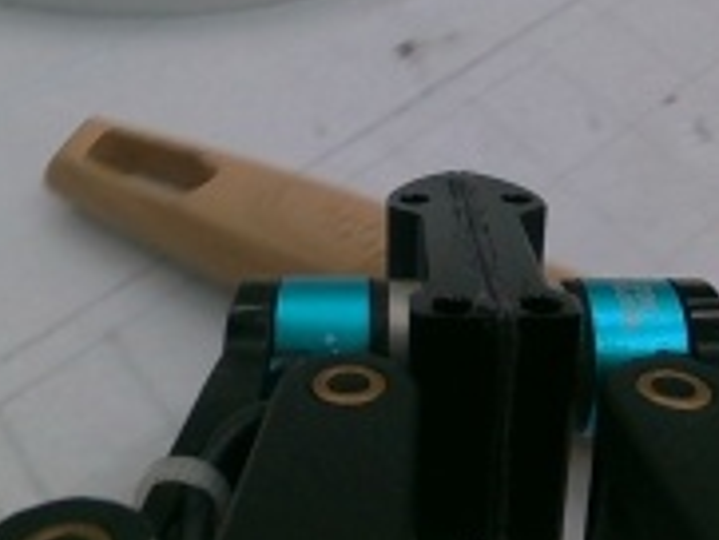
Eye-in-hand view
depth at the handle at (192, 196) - 0.138m.
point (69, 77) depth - 0.162m.
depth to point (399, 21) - 0.172m.
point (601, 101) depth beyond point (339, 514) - 0.107m.
